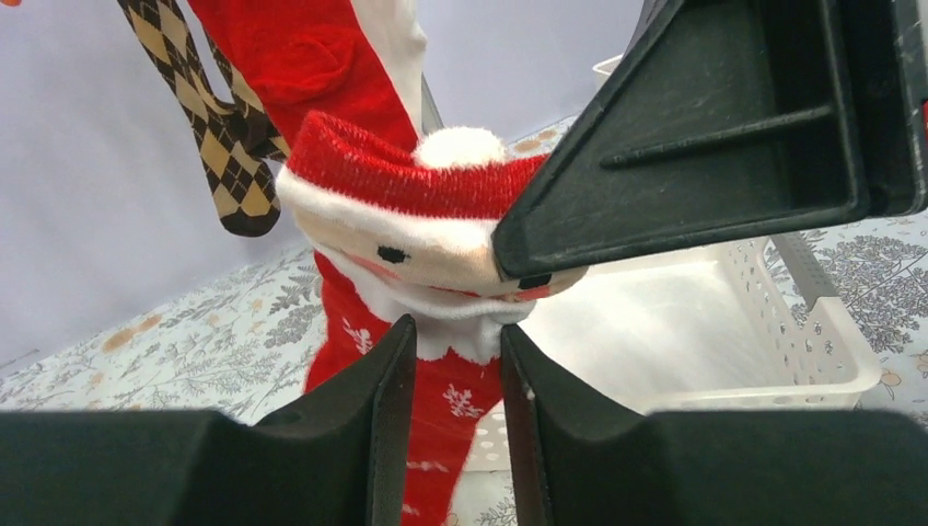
gap fingertips the red sock at (294, 44) (m):
0.210
